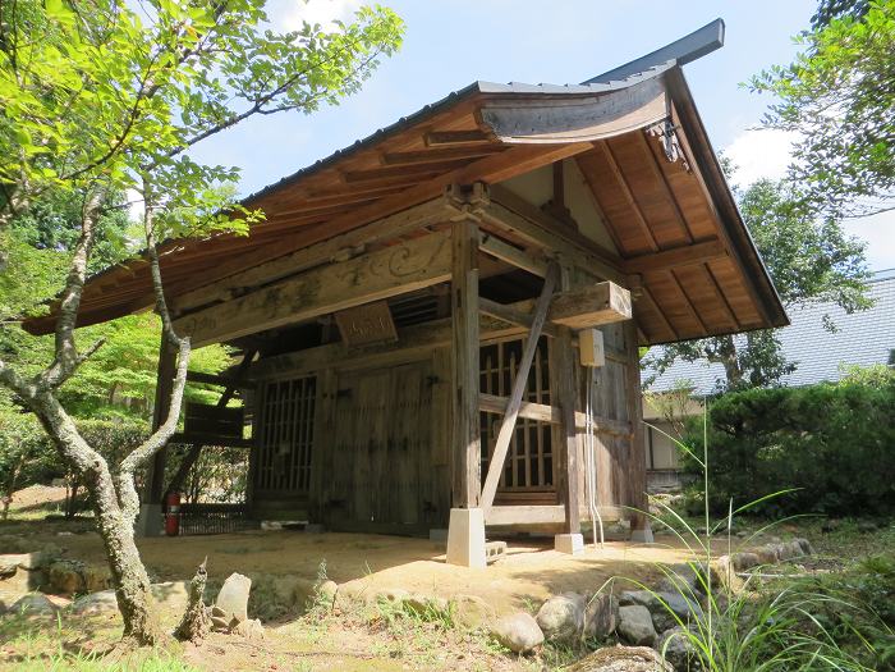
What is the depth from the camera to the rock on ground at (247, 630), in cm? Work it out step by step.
Edges: (233, 629), (264, 629)
True span across the line of sight ~ 18.5 cm
Span in the image = 264 - 233 = 31 px
Focal length ~ 620 px
Distance from the camera = focal length * true span / span in the image = 620 * 18.5 / 31 = 370.0 cm
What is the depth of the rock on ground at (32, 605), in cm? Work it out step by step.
Edges: (8, 607), (57, 607)
True span across the line of sight ~ 31.5 cm
Span in the image = 57 - 8 = 49 px
Distance from the camera = focal length * true span / span in the image = 620 * 31.5 / 49 = 398.6 cm
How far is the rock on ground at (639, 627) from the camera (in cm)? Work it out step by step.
Edges: (637, 604), (637, 645)
True span across the line of sight ~ 25.0 cm
Span in the image = 645 - 604 = 41 px
Distance from the camera = focal length * true span / span in the image = 620 * 25.0 / 41 = 378.0 cm
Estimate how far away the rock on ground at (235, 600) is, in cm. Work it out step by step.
Edges: (237, 572), (237, 621)
True span across the line of sight ~ 29.5 cm
Span in the image = 621 - 572 = 49 px
Distance from the camera = focal length * true span / span in the image = 620 * 29.5 / 49 = 373.3 cm
